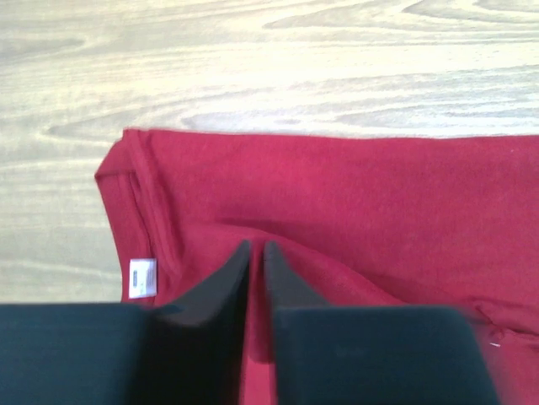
Query: need to line the fingers up with the small white label at (143, 269), which way, left or right?
A) right B) left
Result: B)
Query: What distance along the pointing axis separates the jaws from the small white label at (143, 269)?
A) 6.0 cm B) 3.7 cm
Result: B)
